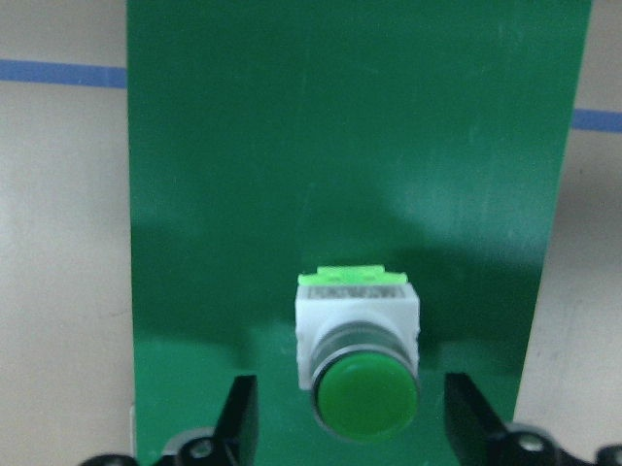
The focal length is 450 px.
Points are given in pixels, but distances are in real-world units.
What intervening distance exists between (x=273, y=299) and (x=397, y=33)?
9.9 centimetres

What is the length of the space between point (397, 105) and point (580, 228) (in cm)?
14.6

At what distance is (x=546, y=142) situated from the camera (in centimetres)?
14.8

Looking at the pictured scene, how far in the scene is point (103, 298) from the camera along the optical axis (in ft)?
0.80

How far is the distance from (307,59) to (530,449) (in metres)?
0.13

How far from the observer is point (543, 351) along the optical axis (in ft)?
0.81

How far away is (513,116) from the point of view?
0.15 metres

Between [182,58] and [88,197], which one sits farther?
[88,197]

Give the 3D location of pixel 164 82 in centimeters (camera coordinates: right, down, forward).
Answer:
(-4.9, -4.8, 14.6)

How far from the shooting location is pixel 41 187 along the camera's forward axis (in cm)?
23.0

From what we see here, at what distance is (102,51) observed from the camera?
216 millimetres

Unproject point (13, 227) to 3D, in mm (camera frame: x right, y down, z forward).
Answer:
(-159, -1, 235)

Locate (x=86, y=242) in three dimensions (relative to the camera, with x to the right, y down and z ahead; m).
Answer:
(-0.121, 0.006, 0.236)

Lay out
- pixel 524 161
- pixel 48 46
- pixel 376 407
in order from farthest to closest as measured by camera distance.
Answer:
pixel 48 46 → pixel 524 161 → pixel 376 407

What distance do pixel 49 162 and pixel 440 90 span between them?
0.637 ft

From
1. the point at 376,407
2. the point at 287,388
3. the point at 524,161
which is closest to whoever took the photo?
the point at 376,407

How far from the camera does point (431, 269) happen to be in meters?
0.16

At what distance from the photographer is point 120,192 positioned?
23.0 cm

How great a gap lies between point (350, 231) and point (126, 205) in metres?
0.13

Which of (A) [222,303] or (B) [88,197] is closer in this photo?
(A) [222,303]

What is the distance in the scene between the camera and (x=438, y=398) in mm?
171

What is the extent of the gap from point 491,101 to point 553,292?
0.14m

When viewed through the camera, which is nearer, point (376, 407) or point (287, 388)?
point (376, 407)
